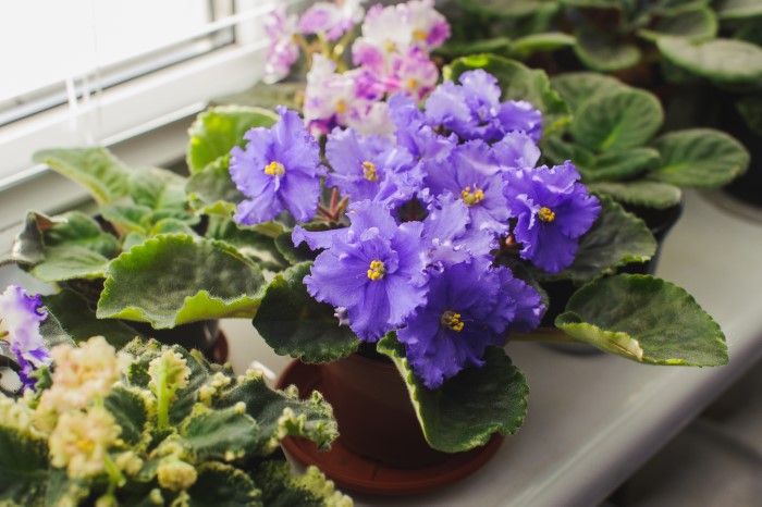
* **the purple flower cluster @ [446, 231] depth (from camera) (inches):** 20
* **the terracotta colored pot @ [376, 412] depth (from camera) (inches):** 22
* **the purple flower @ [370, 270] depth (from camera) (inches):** 19
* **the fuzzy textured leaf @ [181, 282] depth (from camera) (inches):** 21
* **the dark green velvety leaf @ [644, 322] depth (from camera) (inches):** 21
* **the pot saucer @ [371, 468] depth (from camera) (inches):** 23
